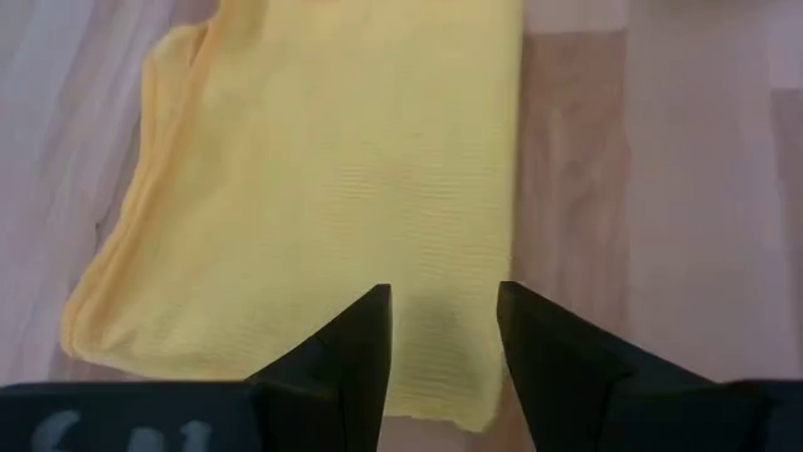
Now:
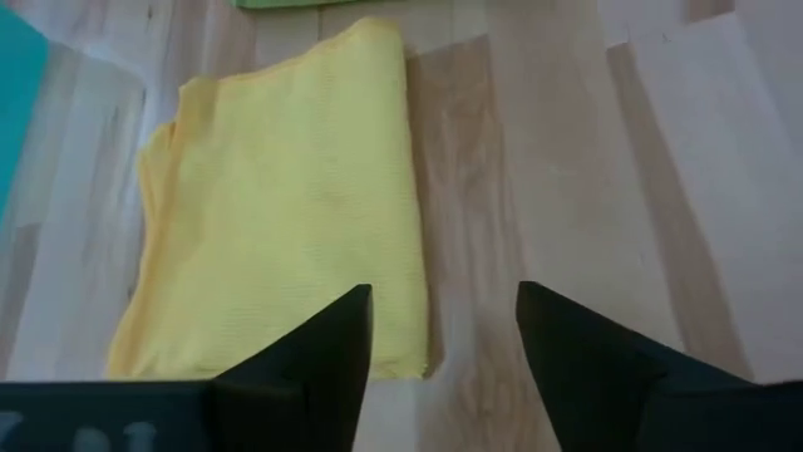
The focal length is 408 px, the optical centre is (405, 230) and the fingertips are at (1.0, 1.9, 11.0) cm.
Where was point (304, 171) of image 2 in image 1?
[372, 137]
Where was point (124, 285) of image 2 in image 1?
[92, 218]
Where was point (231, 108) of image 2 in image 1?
[287, 28]
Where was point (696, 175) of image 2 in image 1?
out of view
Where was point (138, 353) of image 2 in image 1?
[109, 321]
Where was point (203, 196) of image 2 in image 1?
[229, 133]
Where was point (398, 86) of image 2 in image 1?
[512, 64]
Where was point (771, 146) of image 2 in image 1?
out of view
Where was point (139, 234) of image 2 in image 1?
[126, 156]
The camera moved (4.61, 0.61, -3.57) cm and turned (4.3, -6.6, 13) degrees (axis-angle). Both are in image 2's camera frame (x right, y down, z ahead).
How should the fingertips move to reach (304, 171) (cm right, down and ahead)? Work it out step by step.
Match in image 1: (372, 137)
Lens distortion: small
With the camera's turn undone = (372, 137) rotated by (-4.3, 6.6, -13) degrees = (403, 173)
Disparity in x = 403 − 304 = 99 px
Pixels from centre = 403 − 405 = -2 px
Depth = (focal length × move right − pixels from centre × move ahead) / disparity = (408 × 4.61 − (-2) × (-3.57)) / 99 = (1880.88 − 7.14) / 99 = 1873.74 / 99 = 18.9 cm
Right of the camera = (x − centre x) × depth / focal length = (304 − 405) × 18.9 / 408 = -4.7 cm
Down from the camera = (y − centre y) × depth / focal length = (171 − 230) × 18.9 / 408 = -2.7 cm
Offset = (right, down, depth) − fingertips = (-4.7, -2.7, 18.9) − (1.0, 1.9, 11.0) = (-5.7, -4.6, 7.9) cm
Between the fingers? no
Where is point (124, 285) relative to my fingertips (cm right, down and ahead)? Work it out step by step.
Match in image 1: (92, 218)
Lens distortion: small
With the camera's turn undone = (92, 218) rotated by (-4.3, 6.6, -13) degrees = (167, 309)
Disparity in x = 167 − 124 = 43 px
Pixels from centre = 167 − 405 = -238 px
Depth = (focal length × move right − pixels from centre × move ahead) / disparity = (408 × 4.61 − (-238) × (-3.57)) / 43 = (1880.88 − 849.66) / 43 = 1031.22 / 43 = 24.0 cm
Right of the camera ≈ -16.7 cm
Down from the camera ≈ 3.3 cm
Offset = (right, down, depth) − fingertips = (-16.7, 3.3, 24.0) − (1.0, 1.9, 11.0) = (-17.7, 1.4, 13.0) cm
Between the fingers? no
